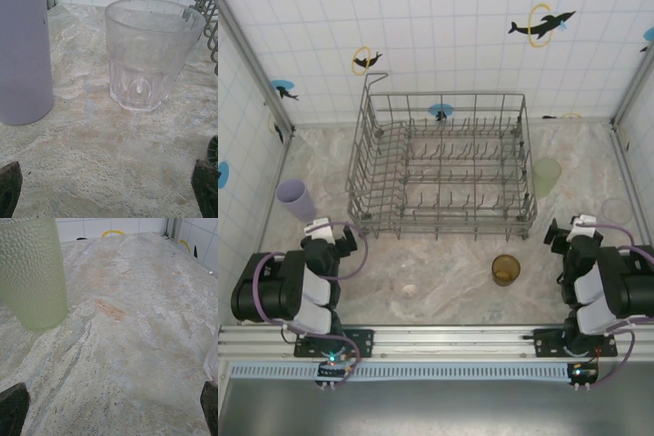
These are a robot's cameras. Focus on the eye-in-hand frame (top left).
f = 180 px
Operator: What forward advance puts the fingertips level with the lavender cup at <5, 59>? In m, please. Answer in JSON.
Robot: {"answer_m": 0.052}
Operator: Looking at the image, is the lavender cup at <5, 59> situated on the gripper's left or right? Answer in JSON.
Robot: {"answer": "left"}
